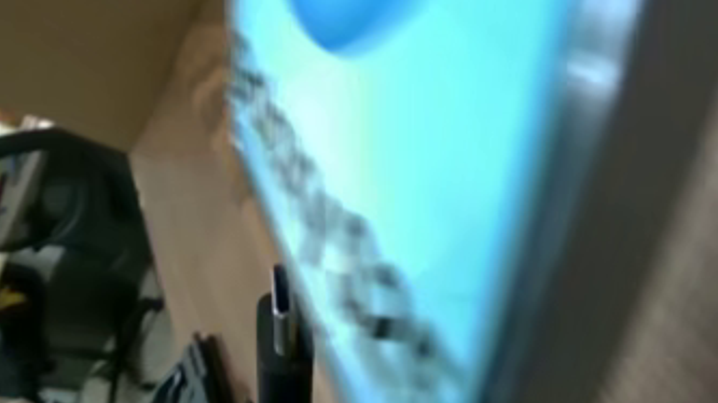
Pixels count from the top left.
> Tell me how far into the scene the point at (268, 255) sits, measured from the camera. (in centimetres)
52.5 centimetres.
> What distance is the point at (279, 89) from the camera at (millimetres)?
71 millimetres.
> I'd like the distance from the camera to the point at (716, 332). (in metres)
0.262 metres.
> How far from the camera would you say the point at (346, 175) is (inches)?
2.1 inches.
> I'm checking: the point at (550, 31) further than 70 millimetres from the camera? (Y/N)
N.
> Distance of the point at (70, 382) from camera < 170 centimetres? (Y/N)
N.
